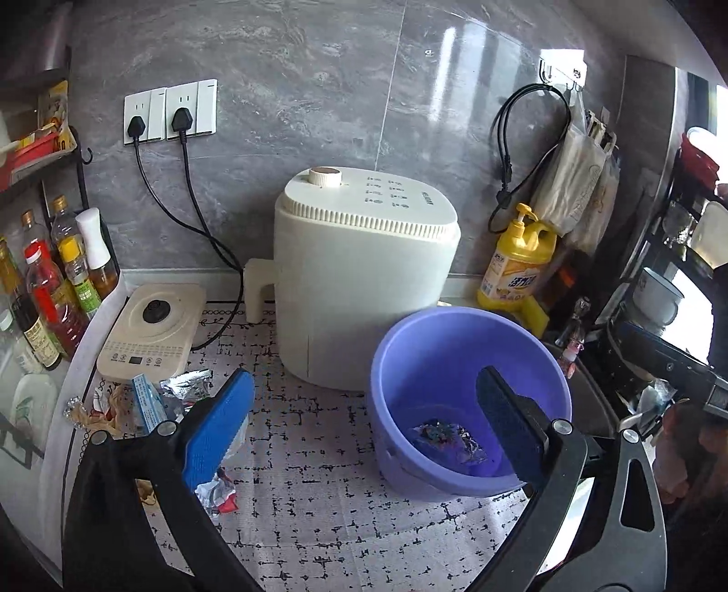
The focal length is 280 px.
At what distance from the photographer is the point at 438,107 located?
0.37 meters

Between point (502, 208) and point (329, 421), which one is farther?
point (502, 208)

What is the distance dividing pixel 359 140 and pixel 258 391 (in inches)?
15.68

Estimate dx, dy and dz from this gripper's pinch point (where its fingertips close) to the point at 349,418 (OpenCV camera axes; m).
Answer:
(-0.019, 0.132, 0.214)

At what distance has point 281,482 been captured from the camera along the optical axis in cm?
25.8

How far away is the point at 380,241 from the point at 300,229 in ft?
0.23

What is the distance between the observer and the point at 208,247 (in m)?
0.44

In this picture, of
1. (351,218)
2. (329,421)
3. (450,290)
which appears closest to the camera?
(351,218)

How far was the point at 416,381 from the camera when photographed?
327 millimetres

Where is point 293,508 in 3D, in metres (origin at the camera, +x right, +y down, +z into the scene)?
(-0.077, 0.239, 0.234)

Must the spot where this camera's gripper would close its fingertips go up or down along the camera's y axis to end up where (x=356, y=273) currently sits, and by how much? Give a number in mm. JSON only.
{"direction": "up", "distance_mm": 52}

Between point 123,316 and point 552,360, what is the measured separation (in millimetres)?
631

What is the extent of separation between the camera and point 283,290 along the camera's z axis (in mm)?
295

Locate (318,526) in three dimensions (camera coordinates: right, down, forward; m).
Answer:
(-0.048, 0.254, 0.221)

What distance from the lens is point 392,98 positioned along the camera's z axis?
0.35 meters

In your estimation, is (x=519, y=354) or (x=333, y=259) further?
(x=519, y=354)

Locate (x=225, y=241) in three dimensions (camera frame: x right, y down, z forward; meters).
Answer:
(-0.242, -0.088, 0.444)

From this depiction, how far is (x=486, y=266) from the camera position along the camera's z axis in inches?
23.11

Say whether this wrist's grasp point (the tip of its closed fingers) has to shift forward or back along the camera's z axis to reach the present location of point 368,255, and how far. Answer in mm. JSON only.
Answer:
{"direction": "forward", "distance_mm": 114}

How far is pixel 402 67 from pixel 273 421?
0.53m

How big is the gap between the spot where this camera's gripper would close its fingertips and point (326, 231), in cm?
13.7

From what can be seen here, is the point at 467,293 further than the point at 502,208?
Yes

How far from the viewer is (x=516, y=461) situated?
0.07m

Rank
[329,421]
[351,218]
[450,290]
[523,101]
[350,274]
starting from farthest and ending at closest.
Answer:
[450,290]
[523,101]
[329,421]
[350,274]
[351,218]

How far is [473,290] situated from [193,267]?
58.8 centimetres

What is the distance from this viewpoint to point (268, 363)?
390mm

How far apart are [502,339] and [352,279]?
177 millimetres
